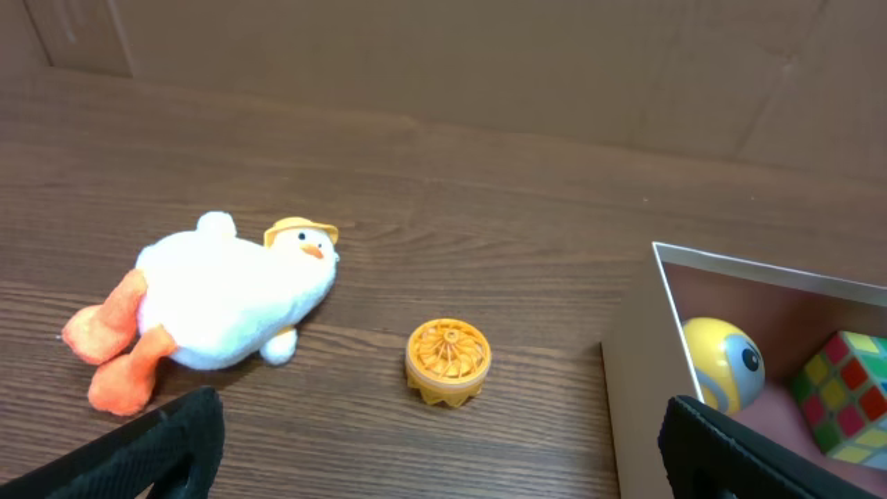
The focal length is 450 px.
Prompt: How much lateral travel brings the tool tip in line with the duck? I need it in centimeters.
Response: Best guess: 12.0 cm to the left.

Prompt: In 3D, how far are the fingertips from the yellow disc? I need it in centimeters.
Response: Roughly 18.2 cm.

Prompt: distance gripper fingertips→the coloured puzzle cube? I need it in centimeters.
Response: Looks like 30.0 cm.

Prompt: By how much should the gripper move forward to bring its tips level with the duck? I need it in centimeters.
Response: 13.1 cm forward.

